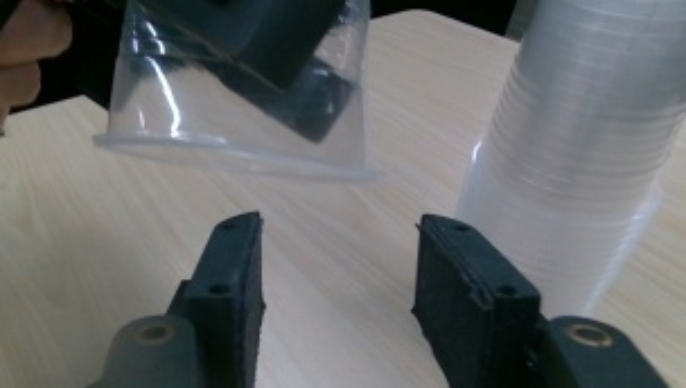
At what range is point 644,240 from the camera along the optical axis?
316mm

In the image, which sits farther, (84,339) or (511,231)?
(84,339)

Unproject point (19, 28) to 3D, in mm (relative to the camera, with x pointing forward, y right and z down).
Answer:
(141, -98, -50)

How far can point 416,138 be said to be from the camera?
1.310 ft

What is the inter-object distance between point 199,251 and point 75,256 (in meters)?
0.074

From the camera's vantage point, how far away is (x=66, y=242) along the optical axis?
284mm

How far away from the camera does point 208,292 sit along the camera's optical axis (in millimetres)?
75

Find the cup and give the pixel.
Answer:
[238,77]

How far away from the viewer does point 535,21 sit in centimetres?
17.8

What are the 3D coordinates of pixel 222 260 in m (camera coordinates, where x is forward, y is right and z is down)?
(0.085, -0.022, 0.012)

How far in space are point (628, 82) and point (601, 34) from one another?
0.017 metres

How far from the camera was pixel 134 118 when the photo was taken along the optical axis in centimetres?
11.0

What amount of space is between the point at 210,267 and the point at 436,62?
47.7cm

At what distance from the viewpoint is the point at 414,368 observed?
23.2 cm

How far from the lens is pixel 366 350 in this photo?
0.780 ft

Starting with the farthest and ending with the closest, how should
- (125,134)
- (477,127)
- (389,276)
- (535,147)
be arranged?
(477,127), (389,276), (535,147), (125,134)

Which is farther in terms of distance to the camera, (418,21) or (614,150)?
(418,21)

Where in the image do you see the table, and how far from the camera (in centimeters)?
(46, 247), 28.0 centimeters

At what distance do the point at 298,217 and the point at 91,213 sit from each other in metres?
0.137
